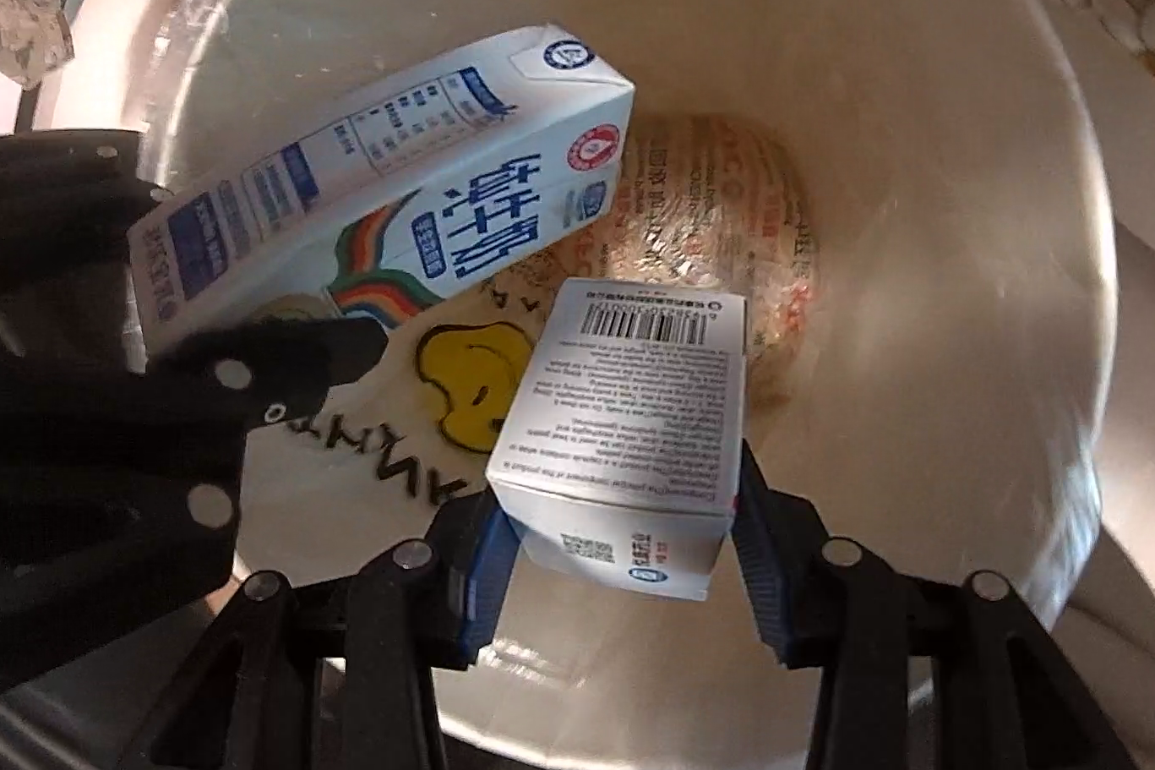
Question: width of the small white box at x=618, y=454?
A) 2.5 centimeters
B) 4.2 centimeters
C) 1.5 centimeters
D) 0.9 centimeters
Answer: B

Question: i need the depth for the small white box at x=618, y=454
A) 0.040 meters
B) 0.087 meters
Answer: B

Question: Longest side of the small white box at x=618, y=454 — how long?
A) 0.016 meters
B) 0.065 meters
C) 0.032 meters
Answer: B

